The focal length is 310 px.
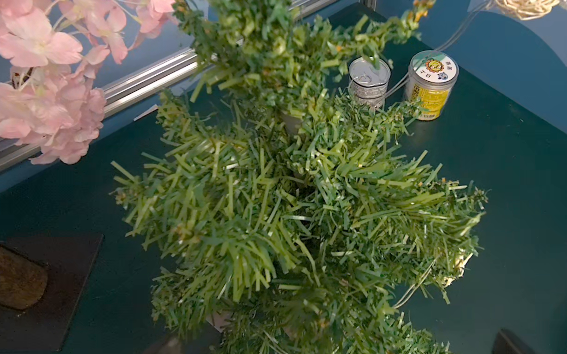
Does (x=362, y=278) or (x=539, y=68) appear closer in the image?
(x=362, y=278)

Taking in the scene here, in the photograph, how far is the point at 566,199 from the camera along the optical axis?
43.4 centimetres

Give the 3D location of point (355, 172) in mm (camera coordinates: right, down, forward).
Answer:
(36, -2, 148)

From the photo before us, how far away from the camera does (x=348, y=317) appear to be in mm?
162

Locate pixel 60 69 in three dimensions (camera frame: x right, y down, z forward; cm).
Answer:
(-14.8, -7.0, 23.9)

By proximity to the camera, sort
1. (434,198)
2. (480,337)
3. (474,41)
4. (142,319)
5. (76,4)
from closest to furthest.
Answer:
(434,198) → (76,4) → (480,337) → (142,319) → (474,41)

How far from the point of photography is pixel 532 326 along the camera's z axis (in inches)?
14.43

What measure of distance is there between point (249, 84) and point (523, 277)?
47.4 centimetres

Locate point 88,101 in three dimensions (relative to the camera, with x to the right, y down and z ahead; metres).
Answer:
(-0.156, -0.060, 0.286)

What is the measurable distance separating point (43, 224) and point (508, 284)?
667mm

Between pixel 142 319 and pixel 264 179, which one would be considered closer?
pixel 264 179

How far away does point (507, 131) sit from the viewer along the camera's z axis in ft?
1.652

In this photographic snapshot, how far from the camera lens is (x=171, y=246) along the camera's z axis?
0.582ft

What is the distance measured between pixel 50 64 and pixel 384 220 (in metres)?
0.237

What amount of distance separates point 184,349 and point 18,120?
0.971 ft

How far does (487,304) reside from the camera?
0.386 metres

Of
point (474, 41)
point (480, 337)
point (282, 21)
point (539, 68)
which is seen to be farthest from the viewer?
point (474, 41)

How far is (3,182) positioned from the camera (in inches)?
22.03

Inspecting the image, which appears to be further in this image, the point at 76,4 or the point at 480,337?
the point at 480,337

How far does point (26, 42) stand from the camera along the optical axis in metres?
0.222

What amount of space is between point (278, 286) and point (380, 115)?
0.328 ft

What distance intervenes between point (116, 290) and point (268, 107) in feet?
1.371

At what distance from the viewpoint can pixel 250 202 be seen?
15.5 centimetres
